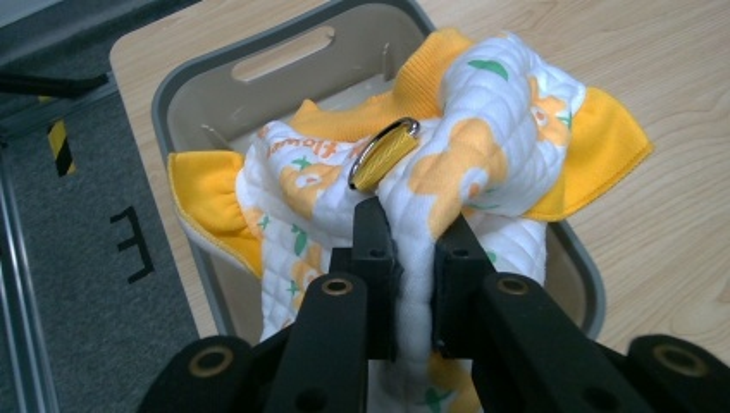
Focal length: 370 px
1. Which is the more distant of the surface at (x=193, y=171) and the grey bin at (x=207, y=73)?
the grey bin at (x=207, y=73)
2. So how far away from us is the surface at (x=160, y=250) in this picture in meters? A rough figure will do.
0.92 m
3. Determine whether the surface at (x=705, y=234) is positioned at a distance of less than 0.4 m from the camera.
yes
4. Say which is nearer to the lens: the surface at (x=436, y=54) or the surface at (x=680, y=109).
the surface at (x=436, y=54)
